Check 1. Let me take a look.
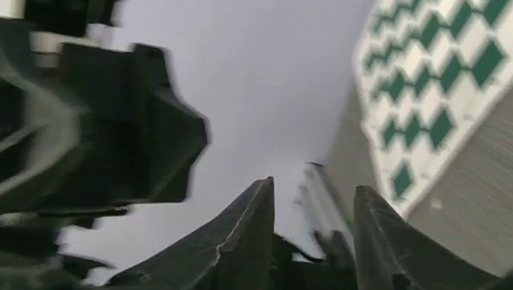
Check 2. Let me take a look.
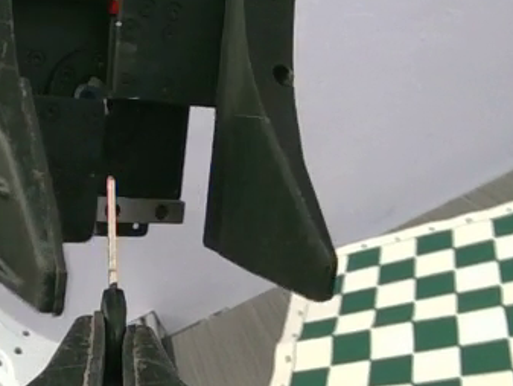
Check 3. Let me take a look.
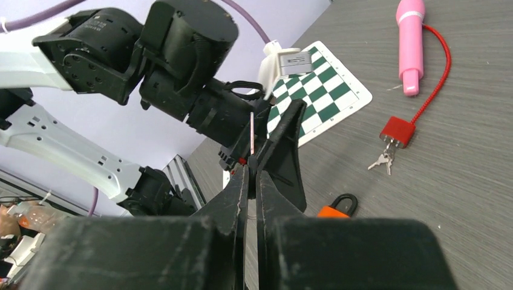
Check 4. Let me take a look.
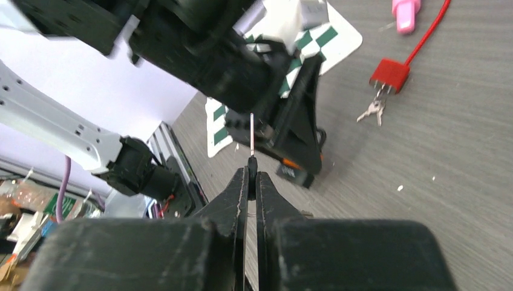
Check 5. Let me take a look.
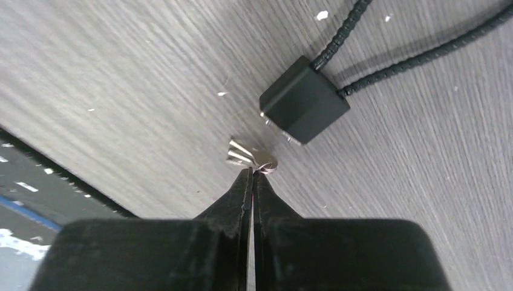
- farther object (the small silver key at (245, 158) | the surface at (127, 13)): the small silver key at (245, 158)
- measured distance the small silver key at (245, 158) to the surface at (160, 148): 5.5 cm
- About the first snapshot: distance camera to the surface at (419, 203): 40.1 cm
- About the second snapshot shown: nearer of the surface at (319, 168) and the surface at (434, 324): the surface at (434, 324)
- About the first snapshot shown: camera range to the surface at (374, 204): 11.7 cm
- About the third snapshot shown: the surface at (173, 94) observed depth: 25.0 cm
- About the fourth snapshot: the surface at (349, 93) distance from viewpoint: 35.0 cm
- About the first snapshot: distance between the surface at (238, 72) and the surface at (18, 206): 53.8 cm
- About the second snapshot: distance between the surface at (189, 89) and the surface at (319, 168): 59.5 cm
